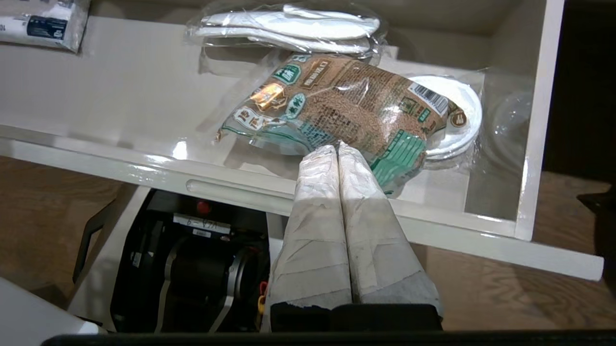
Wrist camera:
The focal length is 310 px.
Query: Give the pixel coordinates of the green-and-brown packet.
Result: (347, 103)
Query: How far is point (133, 31) from where the picture was taken?
Result: 54.7 centimeters
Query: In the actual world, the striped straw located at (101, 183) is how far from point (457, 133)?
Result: not in the image
Query: depth from camera for point (579, 61)
Result: 80.1 centimeters
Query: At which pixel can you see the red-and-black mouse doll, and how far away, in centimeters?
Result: not visible
